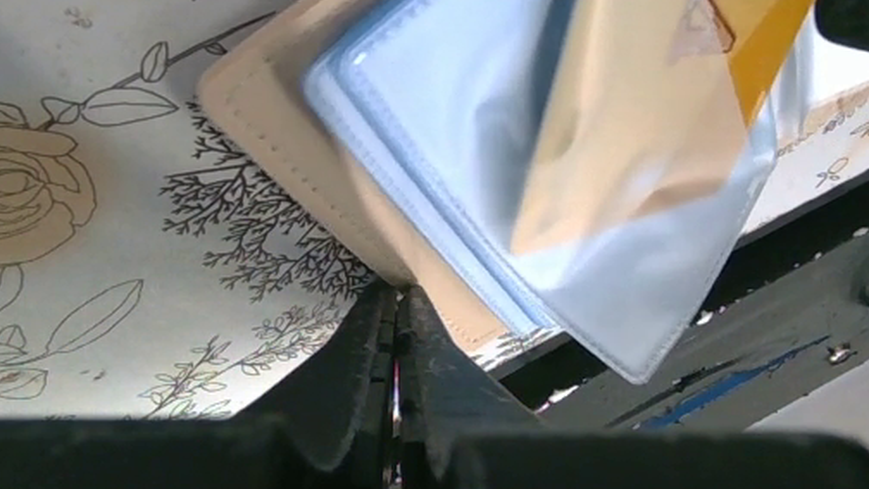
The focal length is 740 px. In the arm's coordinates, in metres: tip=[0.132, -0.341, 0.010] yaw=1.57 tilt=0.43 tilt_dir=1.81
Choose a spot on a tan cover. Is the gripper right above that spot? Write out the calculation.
Tan cover: at (250, 95)
Spot straight below the gripper: (390, 292)
Error right in the image ≈ -0.022 m
Error up in the image ≈ 0.057 m
Image right, in the arm's axes = (cos(yaw), sin(yaw)) = (cos(1.57), sin(1.57)) = (0.001, 1.000)
Image up, in the arm's axes = (-sin(yaw), cos(yaw)) = (-1.000, 0.001)
Move = error right * image right + error up * image up = -0.022 * (0.001, 1.000) + 0.057 * (-1.000, 0.001) = (-0.057, -0.022) m
Target = tip + move = (0.132, -0.341) + (-0.057, -0.022) = (0.075, -0.363) m
Distance to move = sqrt((-0.057)^2 + (-0.022)^2) = 0.061 m
Lined up (within 0.02 m)? 0.061 >= 0.02, so no
